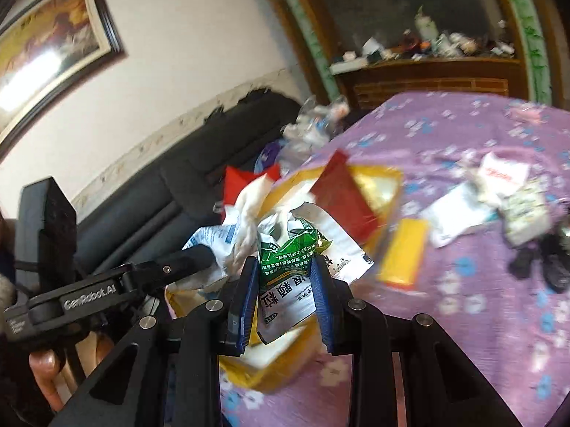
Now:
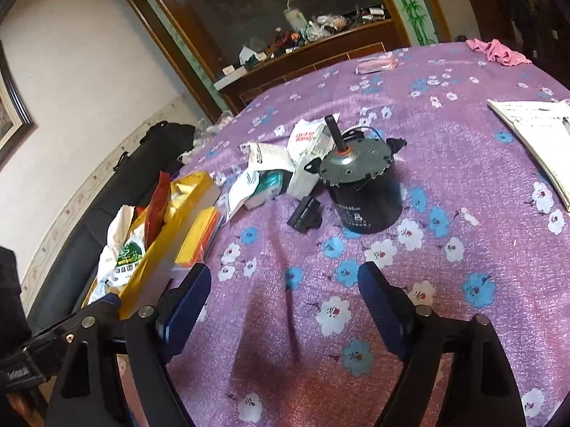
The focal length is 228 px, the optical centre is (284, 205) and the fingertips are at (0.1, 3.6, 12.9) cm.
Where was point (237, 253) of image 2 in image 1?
[457, 285]
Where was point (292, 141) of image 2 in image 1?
[483, 173]
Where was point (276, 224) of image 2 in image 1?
[493, 262]
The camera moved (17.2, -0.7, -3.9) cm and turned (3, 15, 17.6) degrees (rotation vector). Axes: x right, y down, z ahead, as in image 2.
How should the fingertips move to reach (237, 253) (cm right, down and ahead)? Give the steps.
Same point in image 1: (457, 285)
Lens distortion: too large to triangulate
Depth ≈ 23.0 cm
Right of the camera ≈ -4.8 cm
Down from the camera ≈ 5.1 cm
From the fingertips = (right, down, depth) - fingertips = (-4.8, 5.1, 23.0) - (0.1, 3.6, 12.9) = (-4.9, 1.5, 10.1) cm
Would the fingertips close on that exact spot? no
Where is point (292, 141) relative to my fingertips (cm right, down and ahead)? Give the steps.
Same point in image 1: (483, 173)
Lens distortion: too large to triangulate
Depth ≈ 33.0 cm
Right of the camera ≈ 1.2 cm
Down from the camera ≈ -9.6 cm
From the fingertips = (right, down, depth) - fingertips = (1.2, -9.6, 33.0) - (0.1, 3.6, 12.9) = (1.1, -13.2, 20.1) cm
Would the fingertips close on that exact spot? no
